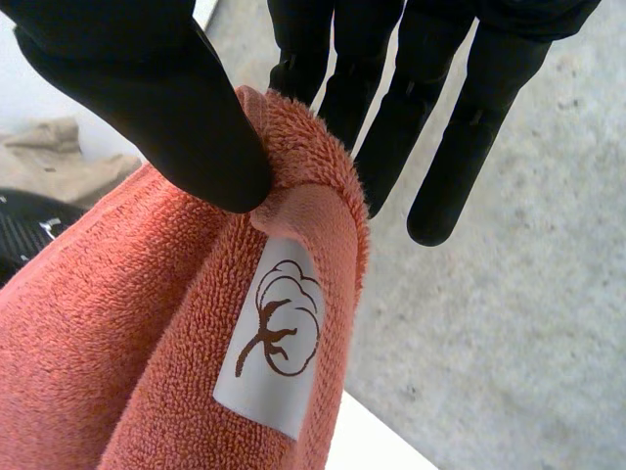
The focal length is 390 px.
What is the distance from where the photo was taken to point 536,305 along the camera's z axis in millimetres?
556

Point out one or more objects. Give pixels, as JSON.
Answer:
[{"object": "white label", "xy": [275, 334]}]

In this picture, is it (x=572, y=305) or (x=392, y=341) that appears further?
(x=392, y=341)

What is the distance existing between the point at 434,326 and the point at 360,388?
17.3cm

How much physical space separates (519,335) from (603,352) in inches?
3.93

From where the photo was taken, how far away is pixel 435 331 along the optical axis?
2.035 ft

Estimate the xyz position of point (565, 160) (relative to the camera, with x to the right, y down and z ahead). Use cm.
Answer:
(36.9, -10.3, 55.0)

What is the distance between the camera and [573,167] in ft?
1.787

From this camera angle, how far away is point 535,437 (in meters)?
0.547

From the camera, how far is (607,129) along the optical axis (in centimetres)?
52.8

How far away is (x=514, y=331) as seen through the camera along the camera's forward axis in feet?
1.860

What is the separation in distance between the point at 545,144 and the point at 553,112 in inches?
1.90

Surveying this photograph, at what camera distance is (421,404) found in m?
0.624

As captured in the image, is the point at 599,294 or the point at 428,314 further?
the point at 428,314

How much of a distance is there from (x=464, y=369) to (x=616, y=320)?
214mm

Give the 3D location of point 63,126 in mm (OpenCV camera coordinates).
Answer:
(-471, -201, 729)

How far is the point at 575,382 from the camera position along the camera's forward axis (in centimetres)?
52.8
